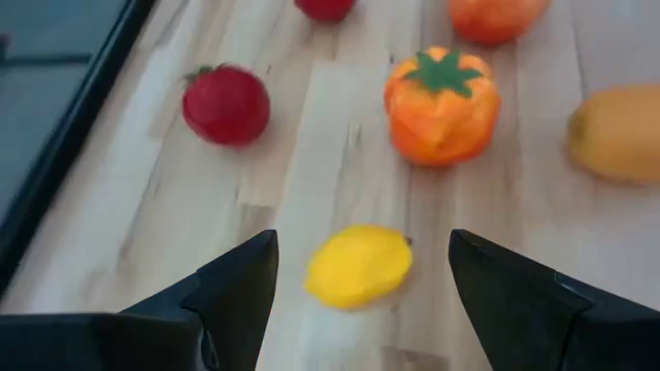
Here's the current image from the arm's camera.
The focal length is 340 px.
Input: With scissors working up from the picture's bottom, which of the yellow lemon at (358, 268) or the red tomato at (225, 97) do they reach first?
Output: The yellow lemon.
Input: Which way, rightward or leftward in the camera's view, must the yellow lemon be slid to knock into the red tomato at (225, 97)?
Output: Leftward.
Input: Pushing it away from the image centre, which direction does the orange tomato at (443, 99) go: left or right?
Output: Right.
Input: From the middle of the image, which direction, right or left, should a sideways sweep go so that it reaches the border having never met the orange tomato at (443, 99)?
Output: Left.
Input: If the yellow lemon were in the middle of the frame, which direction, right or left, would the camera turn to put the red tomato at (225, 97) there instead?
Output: Left.
